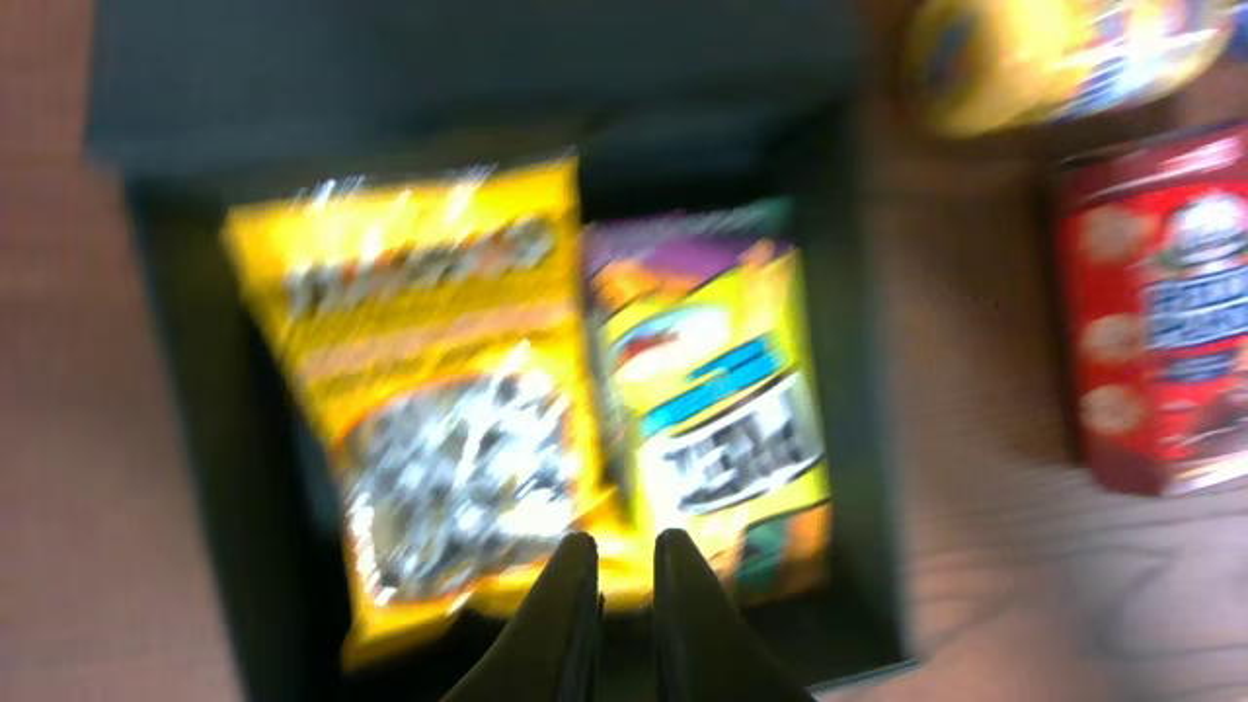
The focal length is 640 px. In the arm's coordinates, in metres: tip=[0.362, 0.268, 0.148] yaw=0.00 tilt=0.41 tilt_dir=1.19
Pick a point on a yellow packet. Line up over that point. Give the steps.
Yellow packet: at (410, 275)
Going straight down, the gripper lands at: (563, 430)
Offset right in the image: about -0.052 m
Offset up in the image: about 0.052 m
Image right, in the arm's axes = (cos(yaw), sin(yaw)) = (cos(0.00), sin(0.00)) = (1.000, 0.000)
Image up, in the arm's axes = (-sin(yaw), cos(yaw)) = (0.000, 1.000)
Move = offset right * image right + offset up * image up = -0.052 * (1.000, 0.000) + 0.052 * (0.000, 1.000) = (-0.052, 0.052) m
Target = tip + move = (0.362, 0.268) + (-0.052, 0.052) = (0.310, 0.320) m
Length of the move = sqrt((-0.052)^2 + 0.052^2) = 0.074 m
Lined up to begin with (within 0.02 m)? 0.074 >= 0.02, so no
